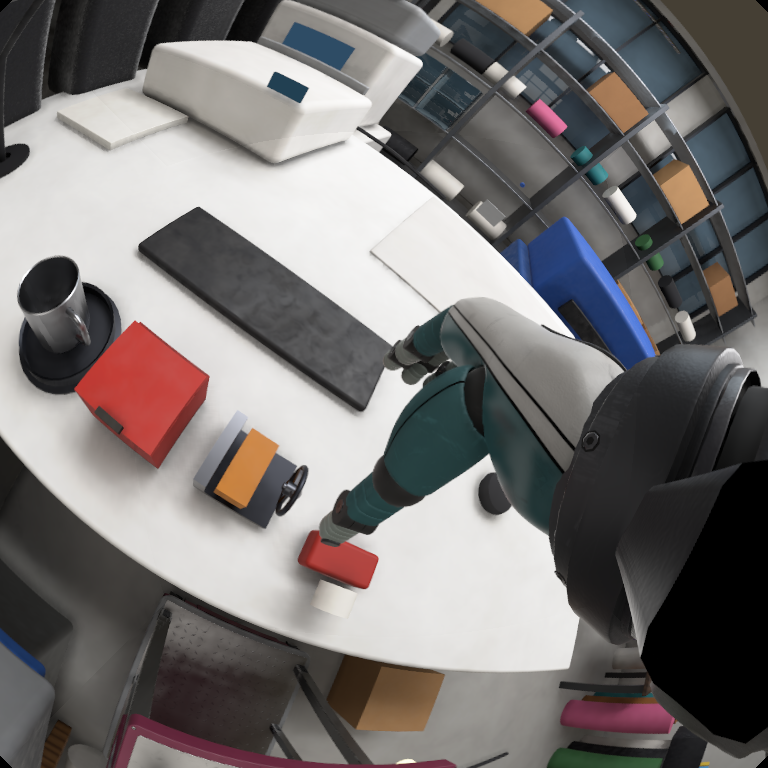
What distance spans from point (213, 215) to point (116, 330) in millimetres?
356

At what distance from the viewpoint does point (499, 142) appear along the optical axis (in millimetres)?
2897

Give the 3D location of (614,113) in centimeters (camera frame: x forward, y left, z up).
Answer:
(163.4, -209.8, 246.3)

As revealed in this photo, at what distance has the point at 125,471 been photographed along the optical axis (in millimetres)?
335

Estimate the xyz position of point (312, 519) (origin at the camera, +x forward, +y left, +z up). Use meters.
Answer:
(0.467, 0.112, -0.212)

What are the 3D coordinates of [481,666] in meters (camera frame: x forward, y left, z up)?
(0.488, -0.213, -0.616)

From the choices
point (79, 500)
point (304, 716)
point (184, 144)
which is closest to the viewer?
point (79, 500)

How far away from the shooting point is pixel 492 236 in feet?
10.53

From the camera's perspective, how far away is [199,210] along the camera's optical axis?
54.1 centimetres

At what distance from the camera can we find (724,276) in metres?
2.10

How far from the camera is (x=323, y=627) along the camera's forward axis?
39.3 cm

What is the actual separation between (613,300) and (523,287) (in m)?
0.77

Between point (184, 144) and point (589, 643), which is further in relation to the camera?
point (589, 643)

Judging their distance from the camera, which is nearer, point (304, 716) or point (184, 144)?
point (184, 144)

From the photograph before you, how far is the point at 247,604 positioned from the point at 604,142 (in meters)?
4.04

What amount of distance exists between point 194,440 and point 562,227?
7.935ft

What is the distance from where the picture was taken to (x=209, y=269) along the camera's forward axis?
50.9 centimetres

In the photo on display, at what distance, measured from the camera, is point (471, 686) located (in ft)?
3.76

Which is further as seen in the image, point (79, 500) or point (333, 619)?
point (333, 619)

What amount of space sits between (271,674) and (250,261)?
120.0 cm

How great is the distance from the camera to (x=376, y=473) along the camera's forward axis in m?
0.12

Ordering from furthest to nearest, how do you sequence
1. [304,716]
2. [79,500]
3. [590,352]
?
1. [304,716]
2. [79,500]
3. [590,352]

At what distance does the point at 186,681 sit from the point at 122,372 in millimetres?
1001
